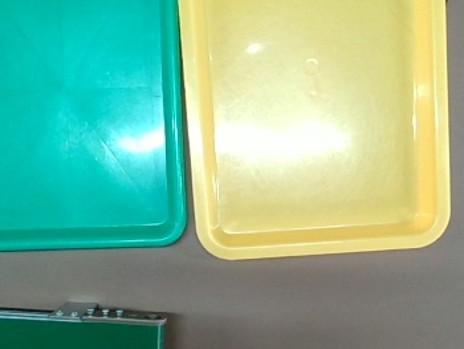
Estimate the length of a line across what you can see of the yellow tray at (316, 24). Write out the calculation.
Actual size: about 26.4 cm
Edges: (186, 93), (445, 82)
Apparent size = sqrt((445 - 186)^2 + (93 - 82)^2) = 259 px
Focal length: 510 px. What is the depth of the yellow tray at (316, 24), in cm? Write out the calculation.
Depth = focal length * actual size / apparent size = 510 * 26.4 / 259 = 52.0 cm
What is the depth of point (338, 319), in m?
0.573
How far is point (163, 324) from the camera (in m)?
0.512
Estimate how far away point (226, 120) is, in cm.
54.8
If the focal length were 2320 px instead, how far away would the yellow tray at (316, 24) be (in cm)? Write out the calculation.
Depth = focal length * actual size / apparent size = 2320 * 26.4 / 259 = 236.5 cm
